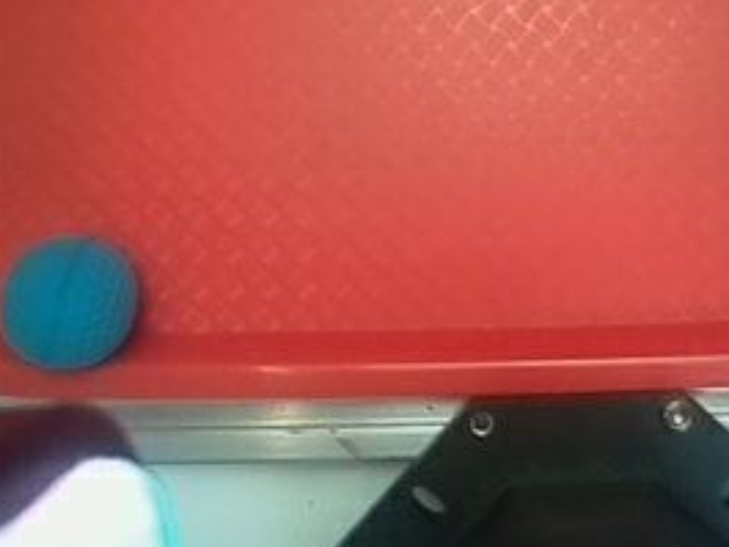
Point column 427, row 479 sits 27.8cm from the camera.
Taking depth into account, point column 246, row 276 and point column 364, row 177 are 4.9cm apart.
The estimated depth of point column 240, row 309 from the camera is 30.1cm.
